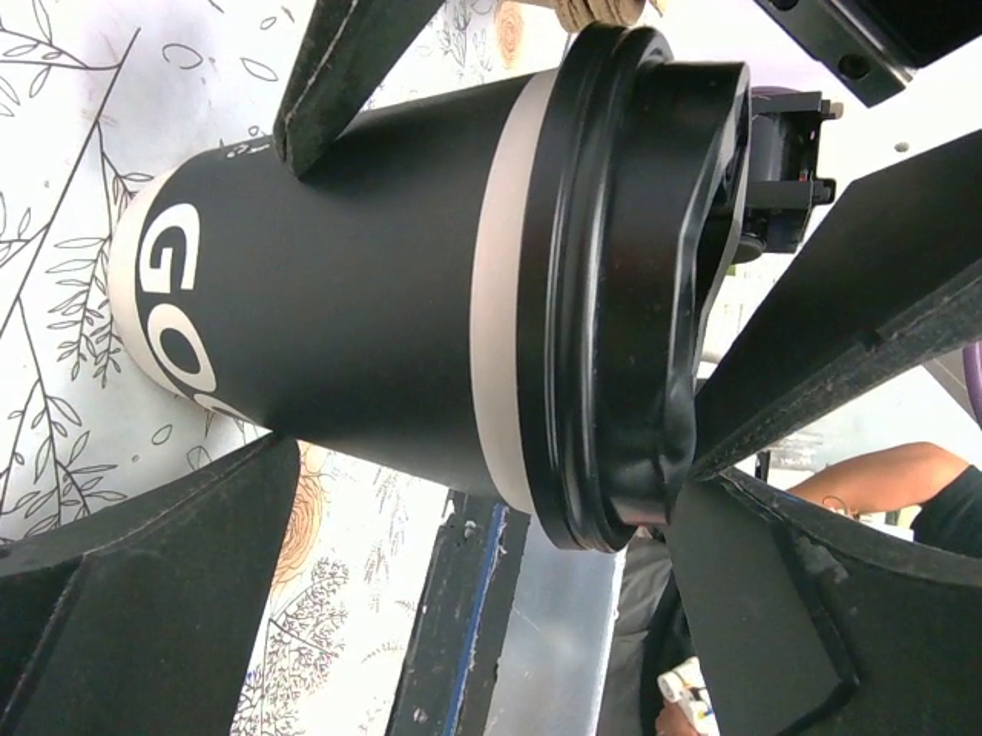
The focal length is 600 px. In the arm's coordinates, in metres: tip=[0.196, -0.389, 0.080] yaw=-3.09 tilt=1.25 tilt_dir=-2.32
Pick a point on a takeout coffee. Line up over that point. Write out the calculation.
Takeout coffee: pixel (355, 293)
Going straight down, the gripper lands at: (270, 419)
Gap right in the image ≈ -0.053 m (measured parallel to the ground, though from here the point appears right of the landing spot)
Gap up in the image ≈ 0.039 m
Image right, in the arm's axes = (cos(yaw), sin(yaw)) = (cos(-3.09), sin(-3.09)) = (-0.999, -0.052)
Image up, in the arm's axes = (-sin(yaw), cos(yaw)) = (0.052, -0.999)
Move = gap right × image right + gap up × image up = -0.053 × (-0.999, -0.052) + 0.039 × (0.052, -0.999) = (0.055, -0.036) m
Goal = tip + move = (0.196, -0.389) + (0.055, -0.036) = (0.251, -0.425) m
Length of the move = √(0.055² + (-0.036)²) = 0.066 m
Lined up before the move (within 0.02 m)? 0.066 ≥ 0.02, so no
